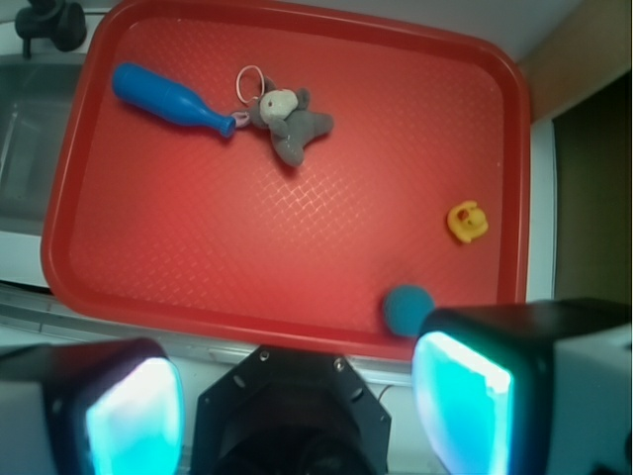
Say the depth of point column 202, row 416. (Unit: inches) 8.9
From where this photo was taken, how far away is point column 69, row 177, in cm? 25.6
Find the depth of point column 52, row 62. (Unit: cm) 28.3
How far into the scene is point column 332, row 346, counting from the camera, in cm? 24.8
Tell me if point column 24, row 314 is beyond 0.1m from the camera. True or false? true
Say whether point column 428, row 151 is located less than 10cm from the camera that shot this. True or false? false
